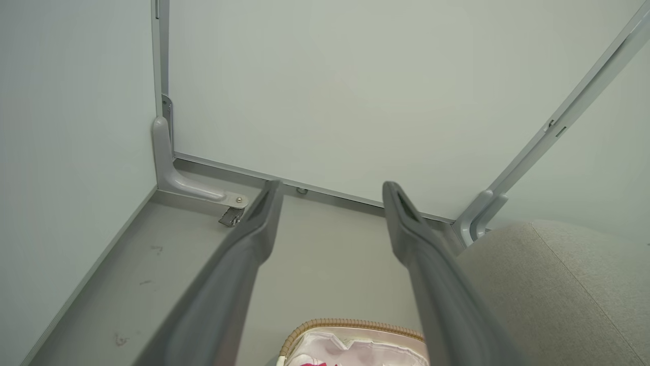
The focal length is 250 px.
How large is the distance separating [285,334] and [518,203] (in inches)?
33.57

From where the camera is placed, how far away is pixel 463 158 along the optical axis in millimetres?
715

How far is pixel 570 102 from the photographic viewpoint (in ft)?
2.049

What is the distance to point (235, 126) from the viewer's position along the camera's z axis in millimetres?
629

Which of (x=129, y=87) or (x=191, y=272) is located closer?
(x=129, y=87)

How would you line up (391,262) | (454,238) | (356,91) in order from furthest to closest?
(454,238), (391,262), (356,91)

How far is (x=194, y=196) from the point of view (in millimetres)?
584

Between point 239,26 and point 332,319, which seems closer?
point 332,319

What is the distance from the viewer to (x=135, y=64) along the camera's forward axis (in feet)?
1.224

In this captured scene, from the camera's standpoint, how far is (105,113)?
0.338m

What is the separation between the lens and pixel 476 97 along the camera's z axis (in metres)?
0.607

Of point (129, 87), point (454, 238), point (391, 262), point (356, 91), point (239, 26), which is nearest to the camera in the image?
point (129, 87)

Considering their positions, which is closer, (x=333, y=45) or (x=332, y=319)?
(x=332, y=319)

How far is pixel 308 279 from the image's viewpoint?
1.971ft

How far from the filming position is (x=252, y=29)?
1.645ft

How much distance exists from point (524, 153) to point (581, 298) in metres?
0.456

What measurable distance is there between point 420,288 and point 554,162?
0.950 meters

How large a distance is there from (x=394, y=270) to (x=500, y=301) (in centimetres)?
27.5

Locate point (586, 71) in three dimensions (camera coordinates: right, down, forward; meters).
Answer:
(0.645, -0.251, 0.573)

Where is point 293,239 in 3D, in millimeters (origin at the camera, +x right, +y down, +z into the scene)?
(-90, 184, 681)

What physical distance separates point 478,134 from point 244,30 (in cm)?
64.1

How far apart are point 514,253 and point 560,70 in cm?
45.9

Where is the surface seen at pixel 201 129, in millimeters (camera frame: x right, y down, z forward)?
(-320, -114, 631)
